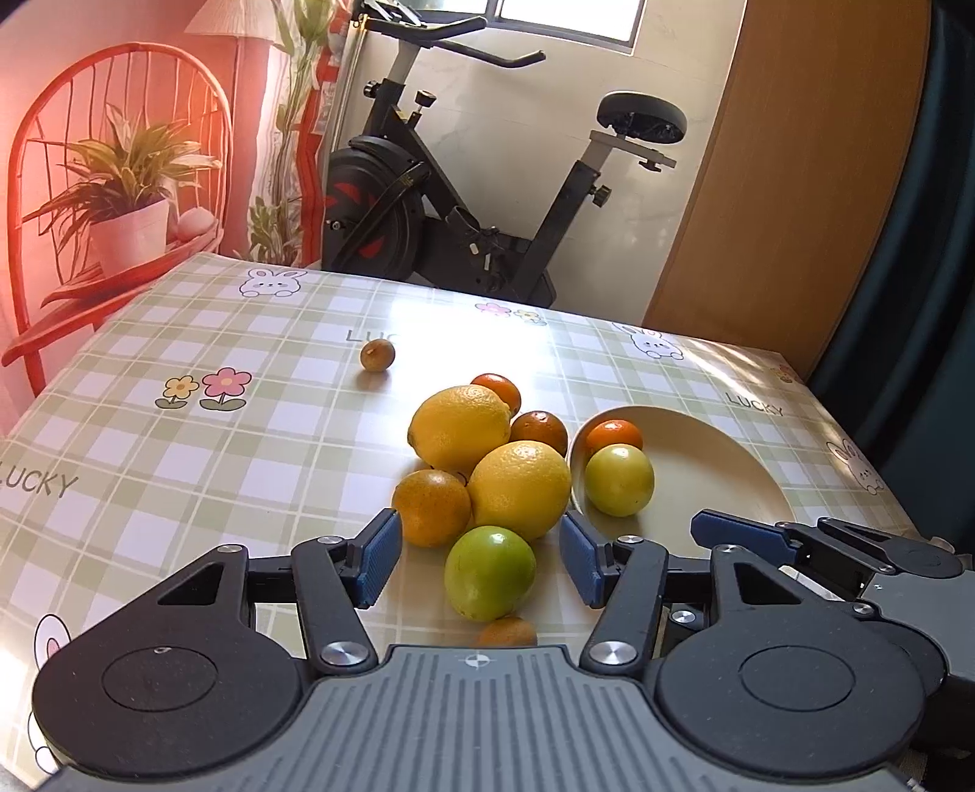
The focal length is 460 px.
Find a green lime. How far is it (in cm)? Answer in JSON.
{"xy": [489, 571], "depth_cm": 20.4}
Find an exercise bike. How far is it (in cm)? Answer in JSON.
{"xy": [438, 187], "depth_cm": 106.4}
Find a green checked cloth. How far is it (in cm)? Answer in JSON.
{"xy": [183, 463], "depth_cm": 25.2}
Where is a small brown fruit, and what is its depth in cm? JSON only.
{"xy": [376, 355], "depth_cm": 35.4}
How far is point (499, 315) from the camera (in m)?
0.50
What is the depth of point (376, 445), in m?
0.30
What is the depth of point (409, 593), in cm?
22.6
